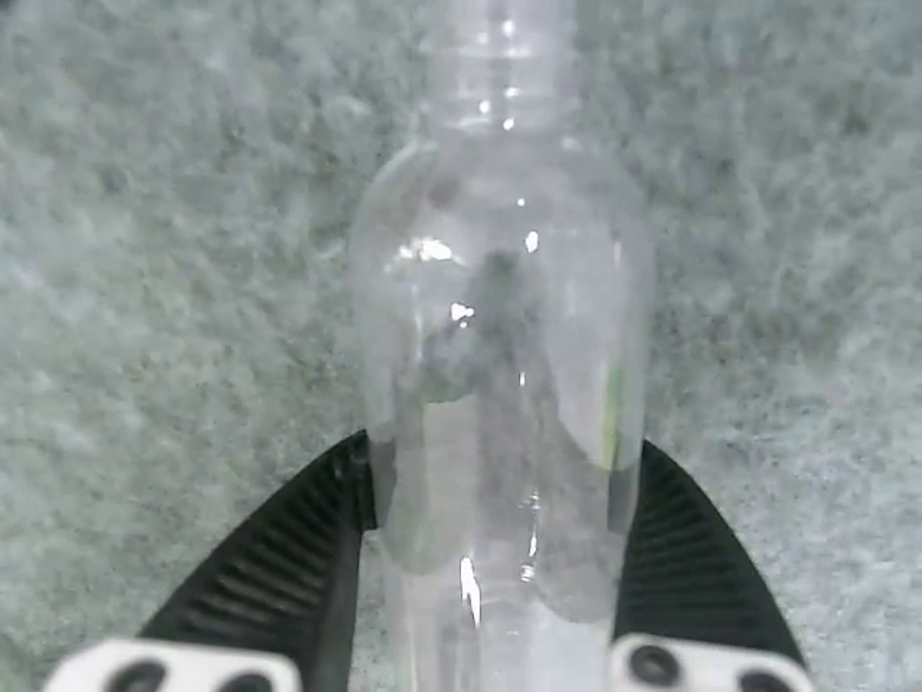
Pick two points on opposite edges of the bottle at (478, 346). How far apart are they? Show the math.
True size ~ 5.1 cm
Endpoints: (362, 346), (646, 346)
Apparent size = 646 - 362 = 284 px
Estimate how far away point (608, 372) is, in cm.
11.6
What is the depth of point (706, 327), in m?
0.120
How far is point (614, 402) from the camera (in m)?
0.118
